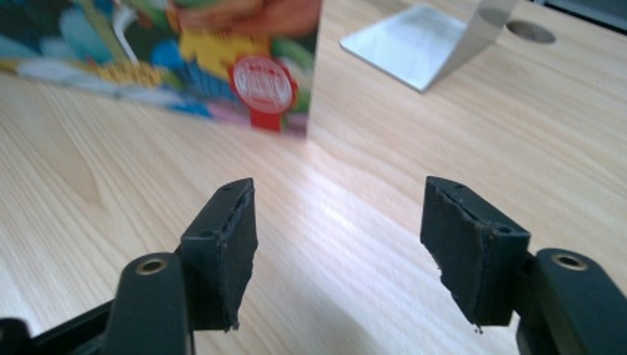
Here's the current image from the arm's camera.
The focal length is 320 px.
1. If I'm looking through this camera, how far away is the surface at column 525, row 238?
6.5 centimeters.
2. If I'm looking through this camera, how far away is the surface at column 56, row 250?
13.6 centimeters.
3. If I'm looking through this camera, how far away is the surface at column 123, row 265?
13.5 centimeters.
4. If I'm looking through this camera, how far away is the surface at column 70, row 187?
15.6 centimeters.
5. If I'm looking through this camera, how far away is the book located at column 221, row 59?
16.7 centimeters.
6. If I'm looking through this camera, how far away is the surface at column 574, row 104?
25.1 centimeters.
